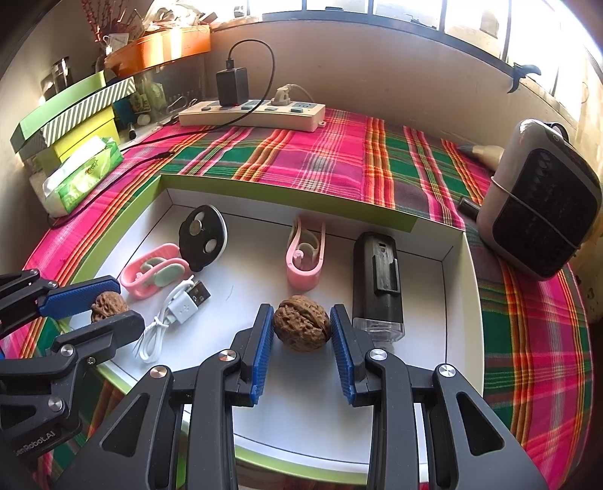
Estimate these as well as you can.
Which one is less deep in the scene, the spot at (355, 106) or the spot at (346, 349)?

the spot at (346, 349)

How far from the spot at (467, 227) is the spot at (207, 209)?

230 millimetres

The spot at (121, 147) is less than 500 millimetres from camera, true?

yes

